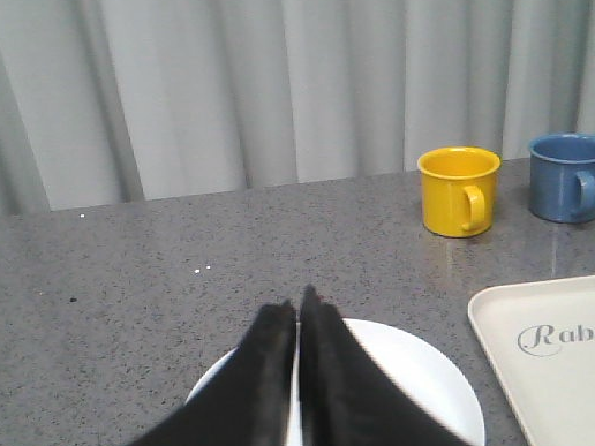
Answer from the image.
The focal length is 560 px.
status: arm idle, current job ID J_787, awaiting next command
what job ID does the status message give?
The job ID is J_787.
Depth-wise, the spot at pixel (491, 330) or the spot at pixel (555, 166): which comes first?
spot at pixel (491, 330)
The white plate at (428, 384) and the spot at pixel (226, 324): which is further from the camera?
spot at pixel (226, 324)
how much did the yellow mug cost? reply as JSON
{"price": null, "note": "can't tell the price from a photo"}
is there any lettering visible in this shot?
Yes, on the cream item at right.
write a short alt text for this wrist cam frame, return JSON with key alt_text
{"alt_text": "Speckled grey tabletop with dishes on it and a pale curtain behind, partly blocked by a dark blur at the bottom"}
